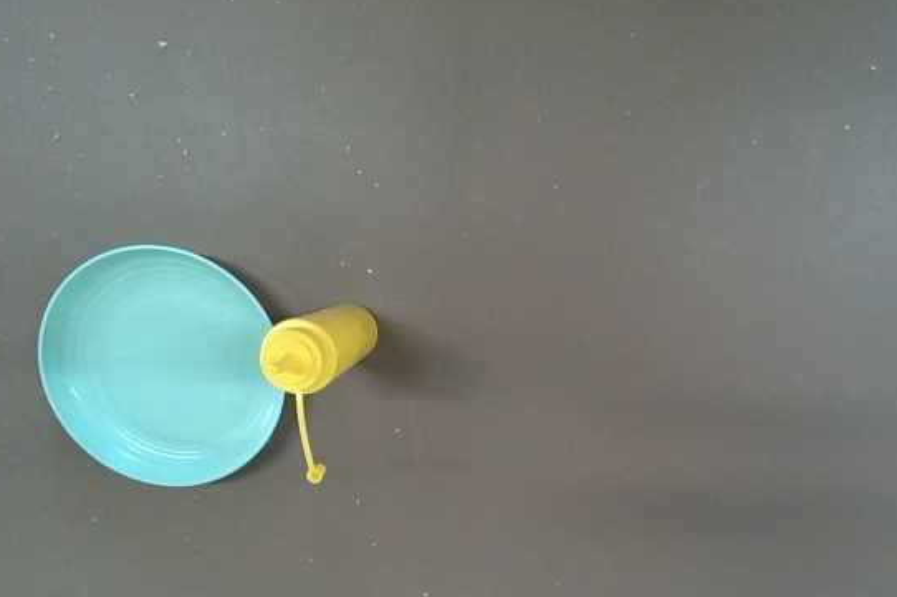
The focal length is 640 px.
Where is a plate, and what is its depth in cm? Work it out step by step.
Location: (153, 333)
Endpoints: (137, 247), (180, 484)
Span in pixels = sqrt((180 - 137)**2 + (484 - 247)**2) = 241 px
Physical span ~ 19.7 cm
Distance from the camera = focal length * physical span / span in pixels = 640 * 19.7 / 241 = 52.3 cm
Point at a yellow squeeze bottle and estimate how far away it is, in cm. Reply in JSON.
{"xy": [310, 349], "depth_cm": 39.0}
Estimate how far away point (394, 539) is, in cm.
57.5
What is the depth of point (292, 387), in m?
0.390
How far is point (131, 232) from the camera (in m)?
0.513
